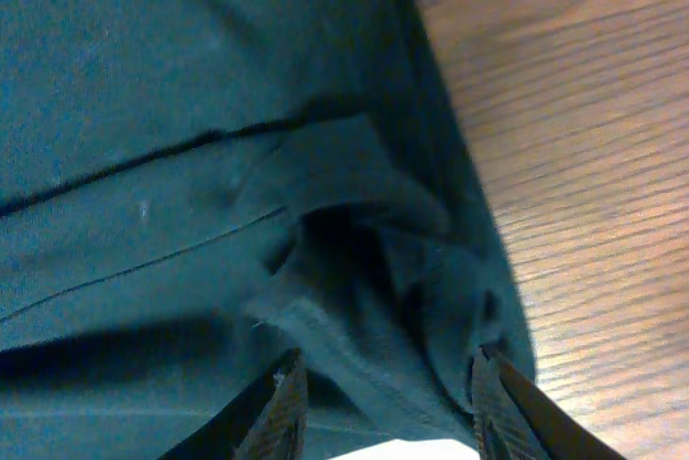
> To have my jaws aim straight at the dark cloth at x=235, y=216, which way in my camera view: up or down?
Move the hand up.
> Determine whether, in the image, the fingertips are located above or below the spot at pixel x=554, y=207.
In the image, the fingertips are below the spot at pixel x=554, y=207.
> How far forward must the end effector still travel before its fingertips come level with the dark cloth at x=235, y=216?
Close to 57 millimeters.
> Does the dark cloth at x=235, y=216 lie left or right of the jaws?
Confirmed: left.
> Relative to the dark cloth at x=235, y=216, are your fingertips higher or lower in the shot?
The fingertips are lower in the shot.
